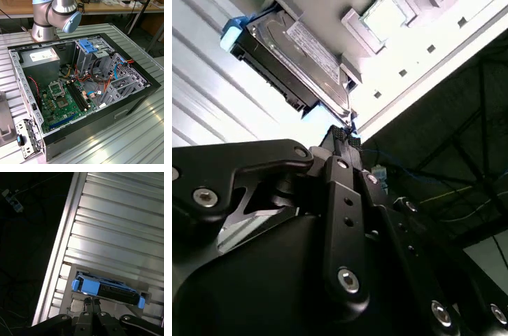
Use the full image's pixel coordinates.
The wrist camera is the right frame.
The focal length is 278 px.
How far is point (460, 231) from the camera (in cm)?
157.0
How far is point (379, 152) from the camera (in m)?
1.32
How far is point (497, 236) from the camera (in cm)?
153.4
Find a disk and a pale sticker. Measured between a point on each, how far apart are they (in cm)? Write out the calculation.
Disk: at (284, 61), depth ≈ 18.5 cm
Pale sticker: at (317, 51), depth ≈ 25.8 cm
Difference in the image plane ≈ 4.2 cm
Depth difference = 25.8 - 18.5 = 7.3 cm
Distance = sqrt(difference in the image plane^2 + depth difference^2) = sqrt(4.2^2 + 7.3^2) = 8.4 cm
